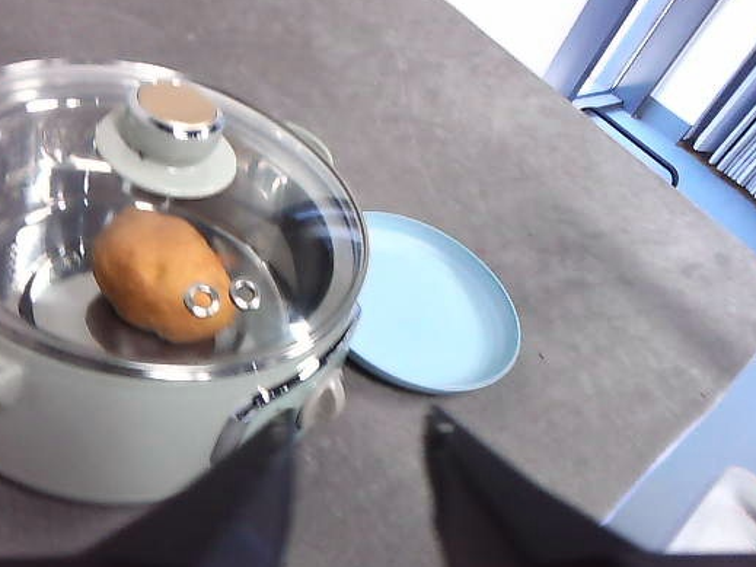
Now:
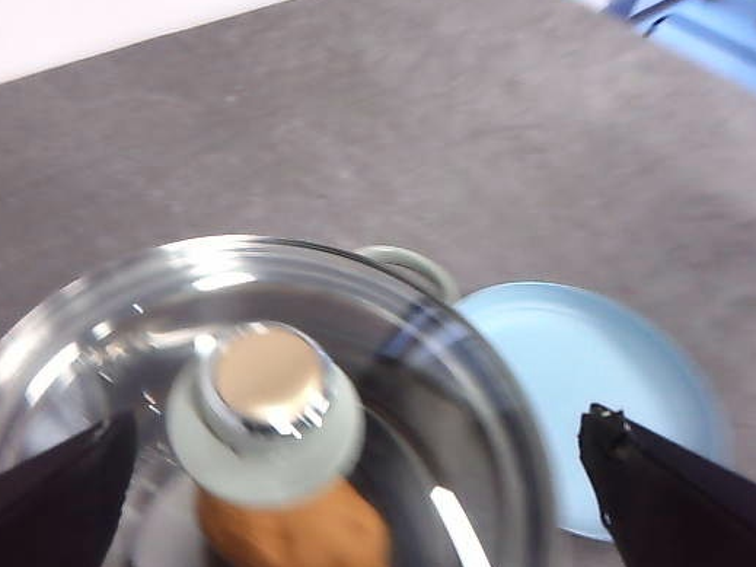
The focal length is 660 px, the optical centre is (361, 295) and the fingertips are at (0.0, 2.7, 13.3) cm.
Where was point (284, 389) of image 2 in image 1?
[184, 117]
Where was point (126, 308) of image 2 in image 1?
[90, 96]
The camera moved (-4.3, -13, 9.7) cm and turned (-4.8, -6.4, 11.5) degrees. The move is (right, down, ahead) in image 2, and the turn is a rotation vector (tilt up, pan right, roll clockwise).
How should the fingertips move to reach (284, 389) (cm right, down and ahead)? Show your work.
Match in image 1: (184, 117)
Lens distortion: small
Corrected for the turn = (184, 117) rotated by (4.8, 6.4, -11.5) degrees = (220, 94)
Disparity in y = 94 - 389 = -295 px
Pixels from centre = 94 - 295 = -201 px
Depth = (focal length · move down - pixels from centre · move ahead) / disparity = (660 · (-13) - (-201) · 9.7) / (-295) = (-8580 - (-1949.7)) / (-295) = -6630.3 / (-295) = 22.5 cm
Right of the camera = (x - centre x) · depth / focal length = (284 - 361) · 22.5 / 660 = -2.6 cm
Down from the camera = (y - centre y) · depth / focal length = (389 - 295) · 22.5 / 660 = 3.2 cm
Offset = (right, down, depth) - fingertips = (-2.6, 3.2, 22.5) - (0.0, 2.7, 13.3) = (-2.6, 0.5, 9.2) cm
Would the fingertips close on that exact spot? no
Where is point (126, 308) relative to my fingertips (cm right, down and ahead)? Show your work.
Match in image 1: (90, 96)
Lens distortion: small
Corrected for the turn = (90, 96) rotated by (4.8, 6.4, -11.5) degrees = (128, 95)
Disparity in y = 95 - 308 = -213 px
Pixels from centre = 95 - 295 = -200 px
Depth = (focal length · move down - pixels from centre · move ahead) / disparity = (660 · (-13) - (-200) · 9.7) / (-213) = (-8580 - (-1940)) / (-213) = -6640 / (-213) = 31.2 cm
Right of the camera = (x - centre x) · depth / focal length = (126 - 361) · 31.2 / 660 = -11.1 cm
Down from the camera = (y - centre y) · depth / focal length = (308 - 295) · 31.2 / 660 = 0.6 cm
Offset = (right, down, depth) - fingertips = (-11.1, 0.6, 31.2) - (0.0, 2.7, 13.3) = (-11.1, -2.1, 17.9) cm
Would the fingertips close on that exact spot? no
